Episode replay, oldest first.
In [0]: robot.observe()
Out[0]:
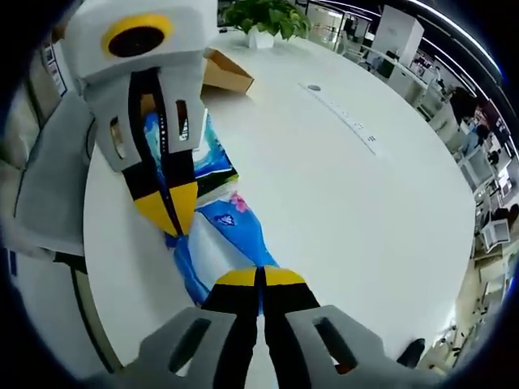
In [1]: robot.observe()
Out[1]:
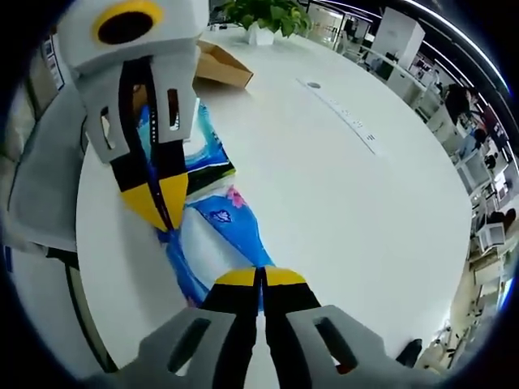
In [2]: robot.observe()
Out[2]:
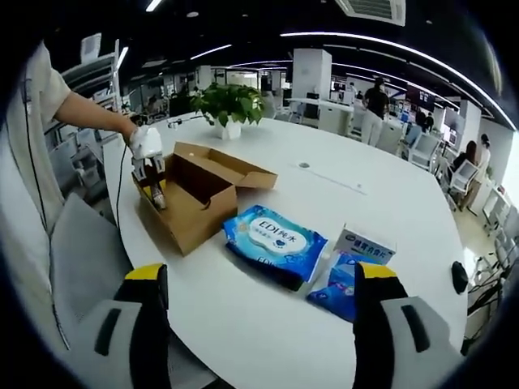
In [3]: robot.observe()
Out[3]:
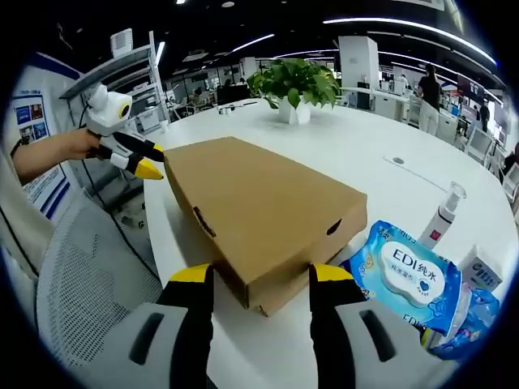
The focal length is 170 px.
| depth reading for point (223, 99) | 2577mm |
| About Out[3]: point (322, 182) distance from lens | 165mm |
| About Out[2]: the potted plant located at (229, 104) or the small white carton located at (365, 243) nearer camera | the small white carton |
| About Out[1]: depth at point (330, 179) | 239mm |
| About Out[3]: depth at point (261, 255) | 93mm |
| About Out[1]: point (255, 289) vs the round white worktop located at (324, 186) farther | the round white worktop located at (324, 186) |
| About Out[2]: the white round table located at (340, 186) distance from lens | 498mm |
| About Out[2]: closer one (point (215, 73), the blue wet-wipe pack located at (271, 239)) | the blue wet-wipe pack located at (271, 239) |
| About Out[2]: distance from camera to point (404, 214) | 382mm |
